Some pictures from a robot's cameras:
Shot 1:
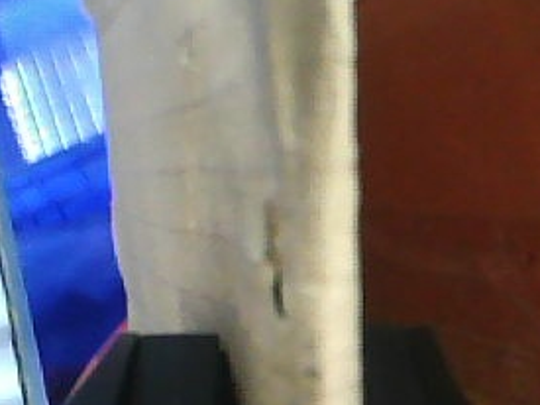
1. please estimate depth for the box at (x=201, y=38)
107 mm
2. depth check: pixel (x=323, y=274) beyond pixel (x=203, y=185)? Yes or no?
no
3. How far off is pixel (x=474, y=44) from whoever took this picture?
166 mm
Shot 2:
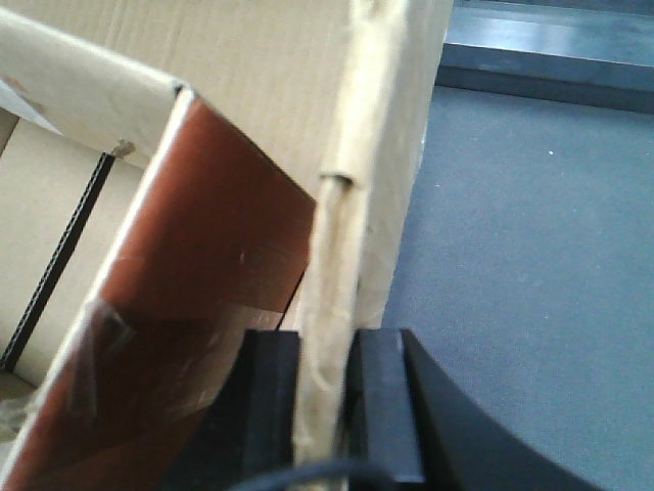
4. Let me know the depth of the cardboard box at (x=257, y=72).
283 mm
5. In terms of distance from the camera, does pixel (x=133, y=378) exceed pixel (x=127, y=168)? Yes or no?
no
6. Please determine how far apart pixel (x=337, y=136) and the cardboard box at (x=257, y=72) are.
210 mm
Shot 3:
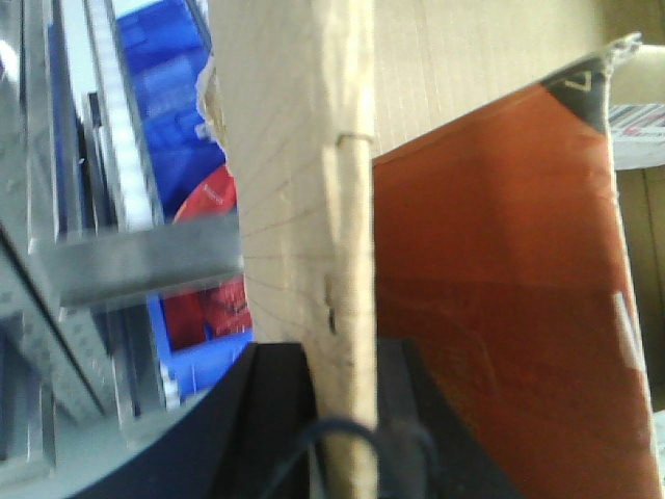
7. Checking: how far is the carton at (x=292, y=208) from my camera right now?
103 mm
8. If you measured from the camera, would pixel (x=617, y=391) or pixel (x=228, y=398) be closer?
pixel (x=228, y=398)
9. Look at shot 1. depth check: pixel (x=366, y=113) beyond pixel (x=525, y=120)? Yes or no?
yes
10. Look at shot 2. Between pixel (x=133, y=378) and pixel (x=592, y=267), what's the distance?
604 mm
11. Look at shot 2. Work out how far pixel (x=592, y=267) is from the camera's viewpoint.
606 mm
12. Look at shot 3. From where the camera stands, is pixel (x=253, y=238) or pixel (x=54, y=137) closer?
pixel (x=253, y=238)
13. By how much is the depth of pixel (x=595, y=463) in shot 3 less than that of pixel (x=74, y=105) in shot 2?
54 mm
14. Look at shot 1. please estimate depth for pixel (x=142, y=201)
165 mm
